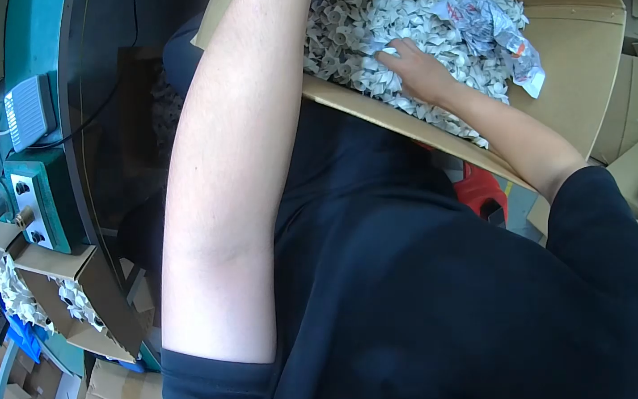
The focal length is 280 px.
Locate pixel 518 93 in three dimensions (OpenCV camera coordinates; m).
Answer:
(0.435, -0.231, 0.455)

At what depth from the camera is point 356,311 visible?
0.206 metres

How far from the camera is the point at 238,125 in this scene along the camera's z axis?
0.159 m

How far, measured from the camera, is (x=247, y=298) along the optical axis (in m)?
0.185

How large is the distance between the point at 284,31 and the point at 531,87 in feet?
1.669

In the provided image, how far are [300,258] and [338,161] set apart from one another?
143mm

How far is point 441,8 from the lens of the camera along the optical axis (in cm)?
37.9

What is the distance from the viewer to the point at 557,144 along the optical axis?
251mm

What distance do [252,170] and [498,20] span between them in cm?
49.3

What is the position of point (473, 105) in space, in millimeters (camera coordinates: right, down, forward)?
(230, -140, 350)

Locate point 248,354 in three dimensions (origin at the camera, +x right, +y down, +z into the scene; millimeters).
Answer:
(-52, 111, 170)

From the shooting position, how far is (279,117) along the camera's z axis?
173 mm

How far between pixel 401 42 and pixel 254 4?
34.3 centimetres

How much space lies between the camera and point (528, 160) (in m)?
0.286

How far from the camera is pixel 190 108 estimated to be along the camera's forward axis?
0.159 m

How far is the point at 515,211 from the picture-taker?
1218 mm
